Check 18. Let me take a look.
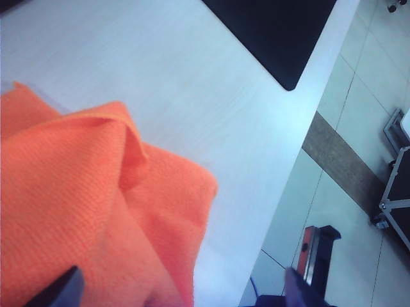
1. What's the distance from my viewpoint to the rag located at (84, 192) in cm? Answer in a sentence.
The camera depth at the rag located at (84, 192) is 13 centimetres.
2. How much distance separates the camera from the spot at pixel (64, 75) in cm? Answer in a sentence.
From the lens, the spot at pixel (64, 75) is about 24 centimetres away.
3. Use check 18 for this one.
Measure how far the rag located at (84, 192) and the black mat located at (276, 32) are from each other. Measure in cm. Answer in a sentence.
From the rag located at (84, 192) to the black mat located at (276, 32) it is 38 centimetres.
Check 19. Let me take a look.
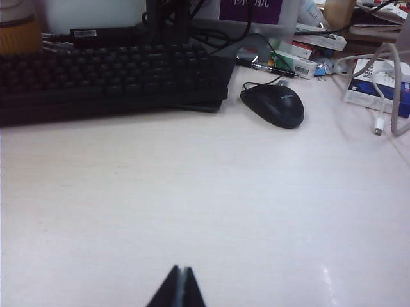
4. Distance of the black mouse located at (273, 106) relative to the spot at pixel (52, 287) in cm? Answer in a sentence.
The distance from the spot at pixel (52, 287) to the black mouse located at (273, 106) is 32 centimetres.
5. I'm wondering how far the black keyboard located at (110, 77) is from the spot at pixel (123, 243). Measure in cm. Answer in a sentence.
Between the spot at pixel (123, 243) and the black keyboard located at (110, 77), the distance is 25 centimetres.
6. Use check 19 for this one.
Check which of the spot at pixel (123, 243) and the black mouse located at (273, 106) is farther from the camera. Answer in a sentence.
Comparing the spot at pixel (123, 243) with the black mouse located at (273, 106), the object at greater depth is the black mouse located at (273, 106).
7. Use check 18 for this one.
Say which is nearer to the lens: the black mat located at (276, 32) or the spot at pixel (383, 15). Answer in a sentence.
Of the black mat located at (276, 32) and the spot at pixel (383, 15), nearest the camera position is the black mat located at (276, 32).
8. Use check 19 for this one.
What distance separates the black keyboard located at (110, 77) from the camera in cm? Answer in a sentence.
The image puts the black keyboard located at (110, 77) at a depth of 40 centimetres.
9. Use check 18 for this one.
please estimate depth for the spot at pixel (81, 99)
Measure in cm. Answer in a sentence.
The spot at pixel (81, 99) has a depth from the camera of 25 centimetres.
